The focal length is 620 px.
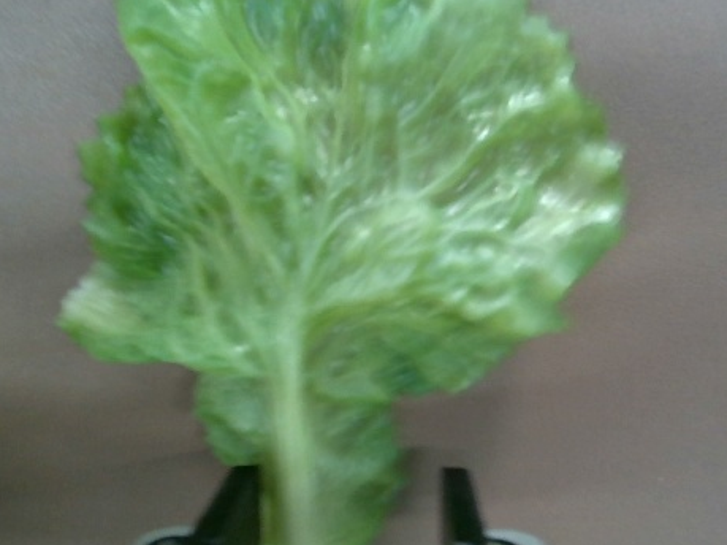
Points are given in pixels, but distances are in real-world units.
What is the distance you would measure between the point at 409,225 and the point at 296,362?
3.8 centimetres

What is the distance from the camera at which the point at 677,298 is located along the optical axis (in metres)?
0.154

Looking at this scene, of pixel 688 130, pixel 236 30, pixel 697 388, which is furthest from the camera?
pixel 697 388

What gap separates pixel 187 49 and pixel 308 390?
7.5 cm

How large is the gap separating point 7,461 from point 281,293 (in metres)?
0.100

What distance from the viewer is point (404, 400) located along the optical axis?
163 mm

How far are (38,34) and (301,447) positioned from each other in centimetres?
10.8

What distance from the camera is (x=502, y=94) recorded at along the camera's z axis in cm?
13.0

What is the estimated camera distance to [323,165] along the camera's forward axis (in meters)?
0.128

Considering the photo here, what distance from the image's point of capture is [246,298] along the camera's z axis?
0.439 feet

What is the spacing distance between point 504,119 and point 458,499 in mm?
85

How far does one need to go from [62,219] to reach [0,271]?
0.84 inches

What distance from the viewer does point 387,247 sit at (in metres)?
0.131

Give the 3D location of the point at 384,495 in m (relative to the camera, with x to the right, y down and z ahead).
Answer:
(0.006, 0.059, 0.162)

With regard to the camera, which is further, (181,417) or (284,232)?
(181,417)

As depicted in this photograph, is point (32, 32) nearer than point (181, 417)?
Yes

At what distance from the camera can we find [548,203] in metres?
0.135

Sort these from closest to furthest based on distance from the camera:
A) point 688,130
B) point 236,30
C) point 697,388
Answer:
point 236,30, point 688,130, point 697,388

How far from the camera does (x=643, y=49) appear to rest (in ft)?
0.446

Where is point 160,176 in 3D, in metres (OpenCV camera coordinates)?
(-0.045, -0.021, 0.139)

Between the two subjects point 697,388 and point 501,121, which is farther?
point 697,388

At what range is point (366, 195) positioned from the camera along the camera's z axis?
0.426 ft

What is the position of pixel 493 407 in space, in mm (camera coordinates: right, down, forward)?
(35, 37, 164)
